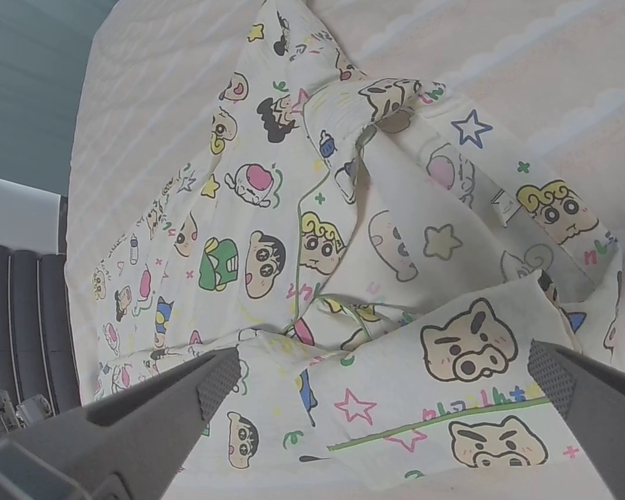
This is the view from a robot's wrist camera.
1. Distance between the spot at pixel x=234, y=103 and the spot at pixel x=251, y=191 please
Use inches.
3.4 inches
2. I want to know how far the spot at pixel x=198, y=100 is from the camera. Use inches.
13.9 inches
3. If I'm looking through this camera, how far away is the spot at pixel x=491, y=238, in inches?
5.8 inches
4. So which is further, the spot at pixel x=312, y=22 or the spot at pixel x=524, y=171?
the spot at pixel x=312, y=22
5. Compare the depth of the spot at pixel x=251, y=191 and the spot at pixel x=338, y=120; which is closer to the camera?
the spot at pixel x=338, y=120
6. I want to know how far the spot at pixel x=198, y=100 is from the spot at pixel x=338, y=120. Use inches.
10.3 inches
